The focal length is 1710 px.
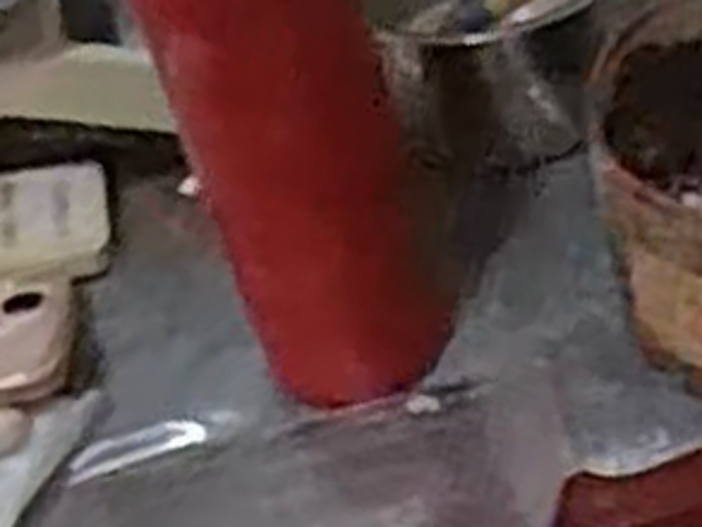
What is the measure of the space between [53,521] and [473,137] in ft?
0.643

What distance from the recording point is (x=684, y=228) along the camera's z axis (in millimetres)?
499

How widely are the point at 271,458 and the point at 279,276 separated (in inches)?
2.70

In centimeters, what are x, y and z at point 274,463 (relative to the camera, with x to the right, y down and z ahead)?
(-2.5, 6.6, 57.4)

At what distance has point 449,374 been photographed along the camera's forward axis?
57.2 centimetres

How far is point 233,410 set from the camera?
59.6 centimetres

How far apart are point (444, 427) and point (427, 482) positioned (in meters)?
0.021

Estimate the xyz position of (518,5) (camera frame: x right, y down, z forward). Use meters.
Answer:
(0.064, -0.099, 0.650)

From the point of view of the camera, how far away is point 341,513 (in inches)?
21.71

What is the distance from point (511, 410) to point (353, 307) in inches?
2.54

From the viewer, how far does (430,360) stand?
570mm

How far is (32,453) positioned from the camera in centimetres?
57.8

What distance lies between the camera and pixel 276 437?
582 millimetres

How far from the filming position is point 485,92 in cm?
63.0

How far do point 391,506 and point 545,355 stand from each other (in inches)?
2.97

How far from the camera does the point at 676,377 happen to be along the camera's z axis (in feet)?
1.847

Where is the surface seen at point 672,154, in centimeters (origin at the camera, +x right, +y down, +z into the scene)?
(10.3, -3.5, 54.2)
